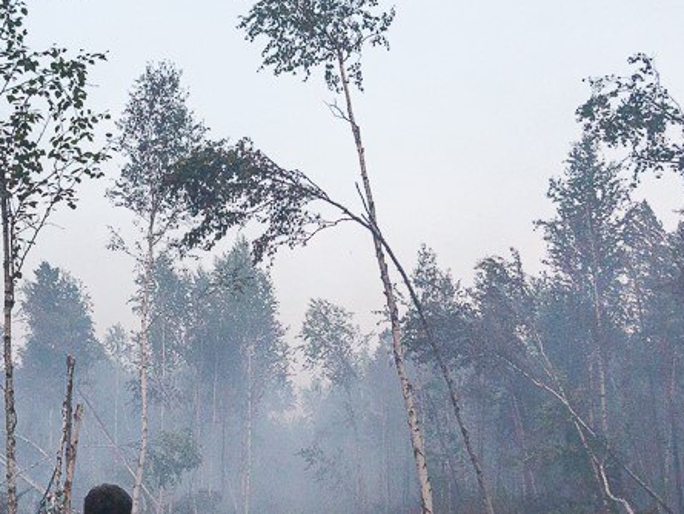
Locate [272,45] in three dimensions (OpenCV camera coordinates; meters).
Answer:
(-1.86, -4.93, 17.39)

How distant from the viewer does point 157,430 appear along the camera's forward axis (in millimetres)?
68962

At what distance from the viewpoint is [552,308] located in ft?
124

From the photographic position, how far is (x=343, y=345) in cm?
4660

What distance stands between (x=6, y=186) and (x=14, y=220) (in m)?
0.52

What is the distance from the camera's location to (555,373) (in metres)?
27.1

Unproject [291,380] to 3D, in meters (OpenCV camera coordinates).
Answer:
(-6.47, 13.69, 79.13)

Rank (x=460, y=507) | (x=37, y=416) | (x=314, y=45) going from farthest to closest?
1. (x=37, y=416)
2. (x=460, y=507)
3. (x=314, y=45)

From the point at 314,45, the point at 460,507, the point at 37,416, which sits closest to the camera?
the point at 314,45

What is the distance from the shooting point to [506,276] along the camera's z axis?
1194 inches

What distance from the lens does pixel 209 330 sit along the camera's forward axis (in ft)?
155

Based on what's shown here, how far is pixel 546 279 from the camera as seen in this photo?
37.4m

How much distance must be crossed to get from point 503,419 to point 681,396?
1117cm

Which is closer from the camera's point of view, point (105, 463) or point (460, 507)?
point (460, 507)

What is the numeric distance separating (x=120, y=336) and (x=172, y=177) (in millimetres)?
50508

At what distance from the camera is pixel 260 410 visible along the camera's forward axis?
75827 mm

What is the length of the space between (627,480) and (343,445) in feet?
145

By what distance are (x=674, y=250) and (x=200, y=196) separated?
20.3m

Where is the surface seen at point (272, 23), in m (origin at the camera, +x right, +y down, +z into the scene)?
(-1.85, -5.40, 17.31)

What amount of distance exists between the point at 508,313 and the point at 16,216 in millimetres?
24066

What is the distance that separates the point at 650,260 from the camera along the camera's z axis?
124ft
